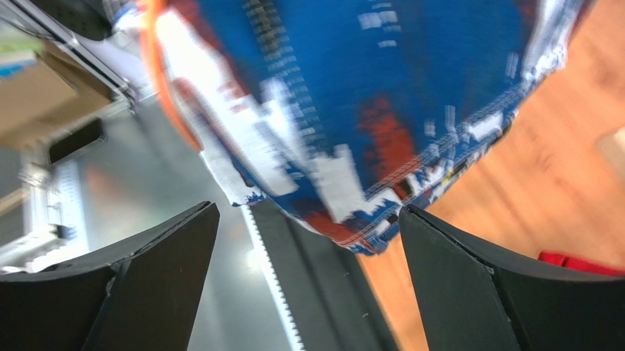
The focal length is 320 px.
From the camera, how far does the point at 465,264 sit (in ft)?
0.283

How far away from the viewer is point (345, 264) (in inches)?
21.39

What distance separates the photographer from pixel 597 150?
529 millimetres

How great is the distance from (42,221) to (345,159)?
0.825 m

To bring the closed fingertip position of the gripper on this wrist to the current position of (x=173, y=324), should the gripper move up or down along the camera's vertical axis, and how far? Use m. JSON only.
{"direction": "down", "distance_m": 0.033}

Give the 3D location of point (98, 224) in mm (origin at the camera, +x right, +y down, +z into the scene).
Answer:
(-449, 106, 669)

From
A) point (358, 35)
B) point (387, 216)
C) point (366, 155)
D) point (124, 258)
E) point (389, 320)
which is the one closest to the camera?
point (124, 258)

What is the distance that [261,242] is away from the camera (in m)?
0.583

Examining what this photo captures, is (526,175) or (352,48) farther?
(526,175)

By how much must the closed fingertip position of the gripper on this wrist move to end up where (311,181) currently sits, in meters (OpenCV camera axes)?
(0.002, -0.014, 0.002)

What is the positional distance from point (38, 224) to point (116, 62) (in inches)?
15.81

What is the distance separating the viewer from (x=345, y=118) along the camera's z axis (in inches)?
5.48

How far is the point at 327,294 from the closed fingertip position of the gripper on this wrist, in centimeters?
42.3

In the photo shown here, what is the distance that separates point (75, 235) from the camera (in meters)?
0.667

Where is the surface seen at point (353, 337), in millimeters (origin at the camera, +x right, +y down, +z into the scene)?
(72, 260, 498)

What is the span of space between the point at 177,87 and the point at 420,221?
0.108 meters

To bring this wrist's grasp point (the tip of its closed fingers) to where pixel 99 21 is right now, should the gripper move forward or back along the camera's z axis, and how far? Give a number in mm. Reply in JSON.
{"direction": "forward", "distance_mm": 204}

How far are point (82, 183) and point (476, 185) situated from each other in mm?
830

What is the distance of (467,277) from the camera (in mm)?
85

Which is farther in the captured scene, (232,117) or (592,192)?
(592,192)

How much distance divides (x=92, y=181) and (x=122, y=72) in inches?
10.34

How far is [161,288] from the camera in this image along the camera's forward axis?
0.096 meters

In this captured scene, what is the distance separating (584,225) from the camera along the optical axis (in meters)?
0.495

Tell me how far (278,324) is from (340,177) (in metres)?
0.453

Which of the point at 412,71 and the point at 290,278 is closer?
the point at 412,71

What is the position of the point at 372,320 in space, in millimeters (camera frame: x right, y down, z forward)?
(103, 236, 507)

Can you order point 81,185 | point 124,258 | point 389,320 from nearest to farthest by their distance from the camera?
point 124,258 → point 389,320 → point 81,185
